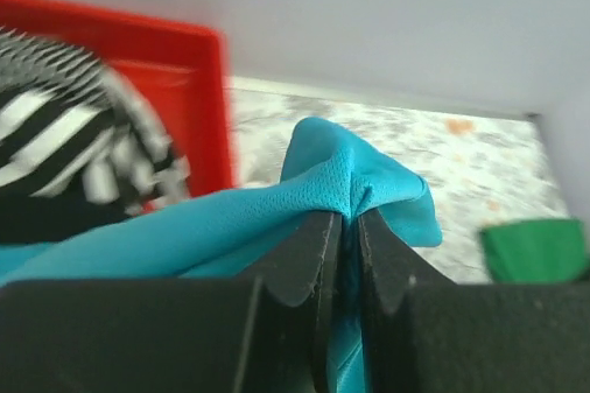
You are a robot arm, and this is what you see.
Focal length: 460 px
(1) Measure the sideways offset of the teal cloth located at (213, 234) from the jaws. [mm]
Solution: 34 left
